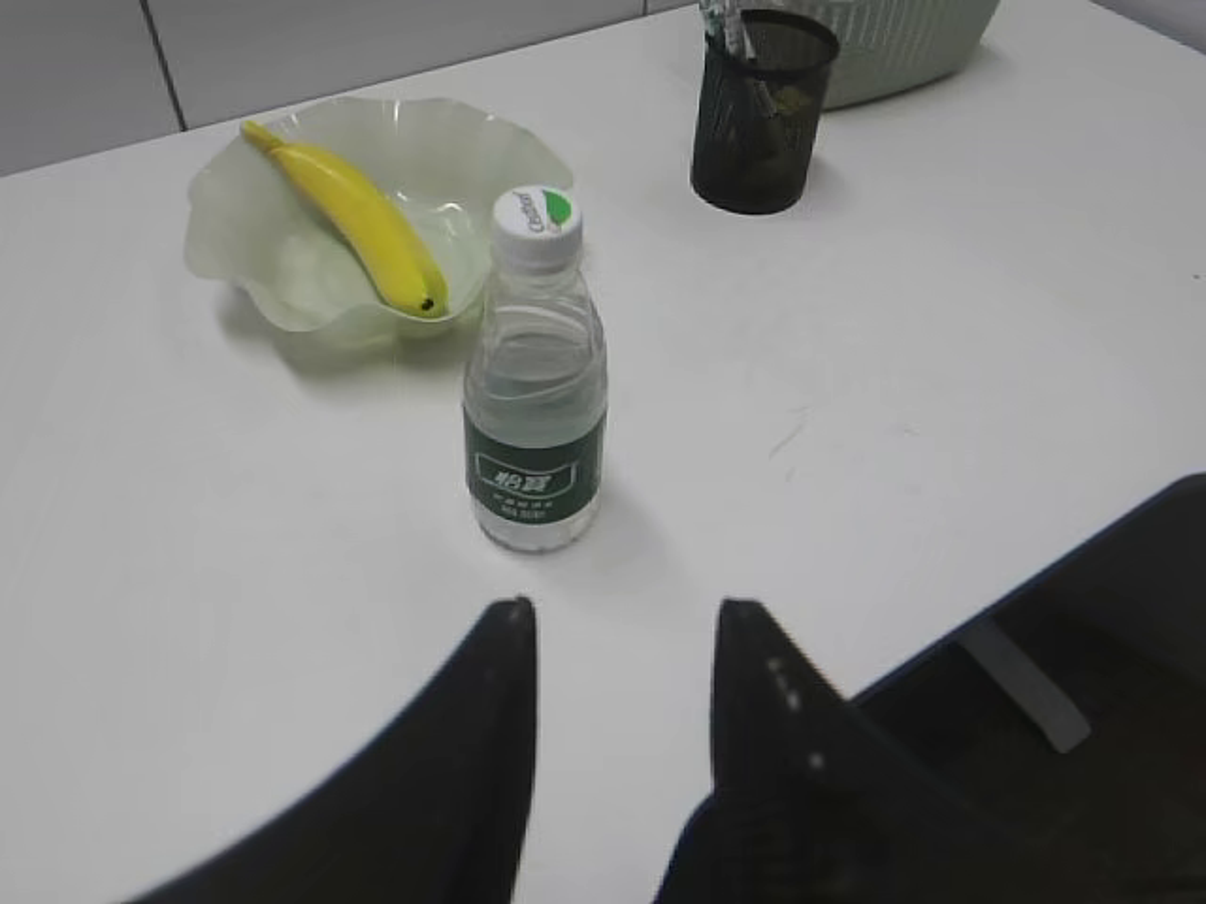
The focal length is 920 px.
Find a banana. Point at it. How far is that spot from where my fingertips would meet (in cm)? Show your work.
Where the fingertips would meet: pixel (624, 691), depth ≈ 12.0 cm
Banana: pixel (400, 264), depth ≈ 48.1 cm
Ahead = object depth - fingertip depth = 48.1 - 12.0 = 36.1 cm
Right of the fingertips ≈ -10.8 cm
Down from the fingertips ≈ -11.5 cm
Distance = sqrt(ahead^2 + right^2 + down^2) = sqrt(36.1^2 + (-10.8)^2 + (-11.5)^2) = 39.4 cm
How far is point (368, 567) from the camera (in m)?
0.411
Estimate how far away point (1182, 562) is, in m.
1.004
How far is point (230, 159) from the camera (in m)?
0.534
